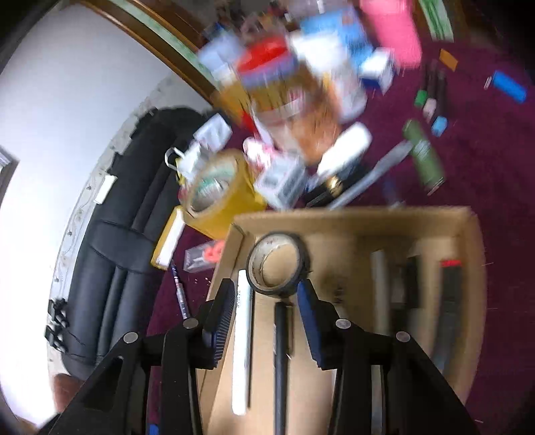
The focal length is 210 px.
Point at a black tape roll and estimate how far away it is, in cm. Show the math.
Location: (266, 247)
Edge pixels: (274, 297), (281, 232)
Apparent size = sqrt((281 - 274)^2 + (297 - 232)^2) = 65 px
Real size: about 5.6 cm
Depth = focal length * real size / apparent size = 210 * 5.6 / 65 = 18.1 cm
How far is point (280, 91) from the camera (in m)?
0.14
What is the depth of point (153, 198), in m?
0.95
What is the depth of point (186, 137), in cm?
108.2
